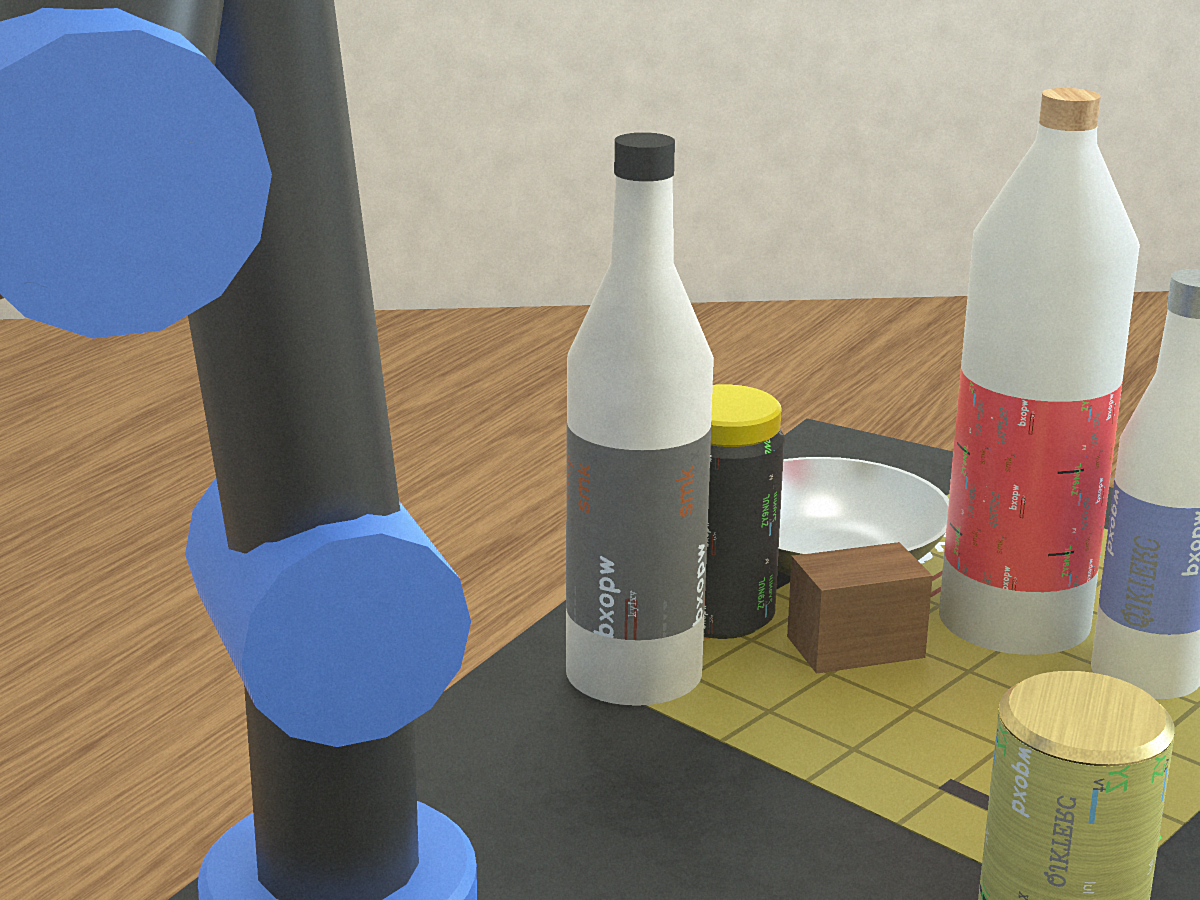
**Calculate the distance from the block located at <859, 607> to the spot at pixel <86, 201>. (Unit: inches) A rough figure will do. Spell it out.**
Twenty-four inches.

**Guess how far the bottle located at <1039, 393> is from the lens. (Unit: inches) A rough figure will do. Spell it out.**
Forty-one inches.

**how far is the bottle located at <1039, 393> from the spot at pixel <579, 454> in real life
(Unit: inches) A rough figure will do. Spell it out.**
Ten inches.

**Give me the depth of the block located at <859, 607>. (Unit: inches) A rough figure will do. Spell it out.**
Forty-two inches.

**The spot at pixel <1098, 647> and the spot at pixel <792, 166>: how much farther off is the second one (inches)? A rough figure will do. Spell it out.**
One hundred eleven inches.

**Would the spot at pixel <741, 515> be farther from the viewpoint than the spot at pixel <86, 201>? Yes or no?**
Yes.

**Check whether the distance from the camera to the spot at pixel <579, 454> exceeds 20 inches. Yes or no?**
Yes.

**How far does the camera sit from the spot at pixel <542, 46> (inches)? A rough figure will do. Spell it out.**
One hundred forty-eight inches.

